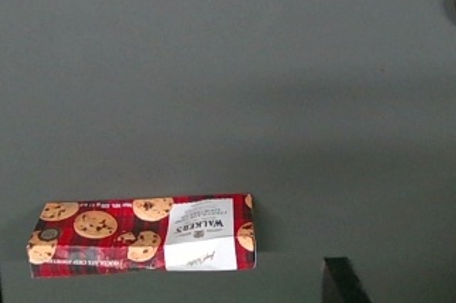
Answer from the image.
Query: Are my fingertips within 10 in of the red cookie box seen at x=145, y=232? Write 1 for yes and 0 for no.
Result: 0
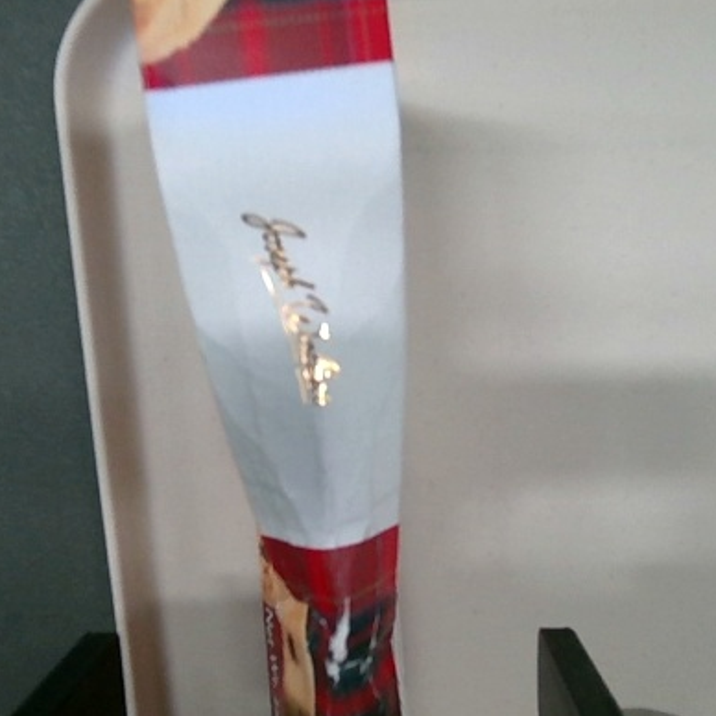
Query: Are my fingertips within 2 in of the red cookie box seen at x=290, y=322? Write 1 for yes and 0 for no.
Result: 0
